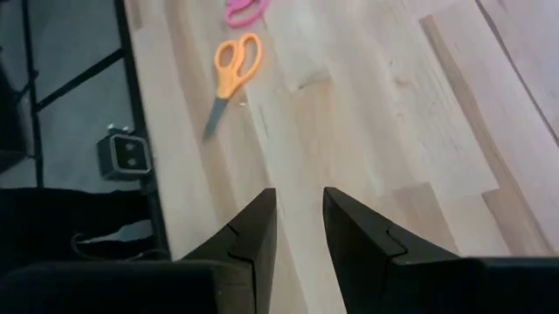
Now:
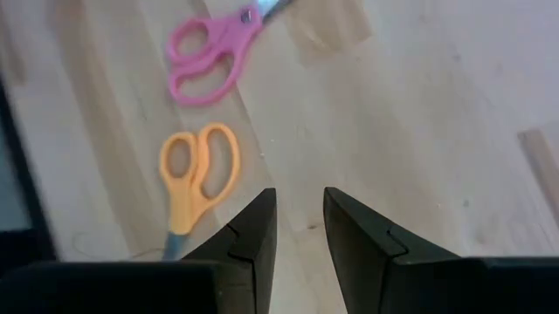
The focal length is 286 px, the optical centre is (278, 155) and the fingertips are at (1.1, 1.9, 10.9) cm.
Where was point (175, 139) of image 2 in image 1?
[225, 45]
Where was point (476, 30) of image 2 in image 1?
out of view
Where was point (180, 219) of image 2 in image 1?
[224, 88]
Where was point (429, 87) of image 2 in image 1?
out of view
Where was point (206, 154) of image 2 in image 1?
[242, 52]
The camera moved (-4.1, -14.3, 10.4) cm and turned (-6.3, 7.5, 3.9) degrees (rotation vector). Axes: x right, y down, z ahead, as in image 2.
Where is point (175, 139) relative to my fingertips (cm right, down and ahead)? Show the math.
Match in image 1: (225, 45)
Lens distortion: small
Without the rotation = (225, 45) rotated by (6.3, -7.5, -3.9) degrees = (172, 8)
Shift in y = 8 − 139 = -131 px
Pixels from centre = 8 − 155 = -147 px
Depth = (focal length × move down − pixels from centre × move ahead) / shift = (286 × (-14.3) − (-147) × 10.4) / (-131) = (-4089.8 − (-1528.8)) / (-131) = -2561 / (-131) = 19.5 cm
Right of the camera = (x − centre x) × depth / focal length = (175 − 278) × 19.5 / 286 = -7.0 cm
Down from the camera = (y − centre y) × depth / focal length = (139 − 155) × 19.5 / 286 = -1.1 cm
Offset = (right, down, depth) − fingertips = (-7.0, -1.1, 19.5) − (1.1, 1.9, 10.9) = (-8.1, -3.0, 8.6) cm
Would closing now pinch that exact spot? no
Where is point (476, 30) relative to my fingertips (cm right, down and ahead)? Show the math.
Match in image 1: out of view, so can't triangulate
Estimated depth ≈ 15.1 cm
Right of the camera ≈ 10.7 cm
Down from the camera ≈ -6.7 cm
Offset = (right, down, depth) − fingertips = (10.7, -6.7, 15.1) − (1.1, 1.9, 10.9) = (9.6, -8.6, 4.2) cm
Would closing now pinch that exact spot? no
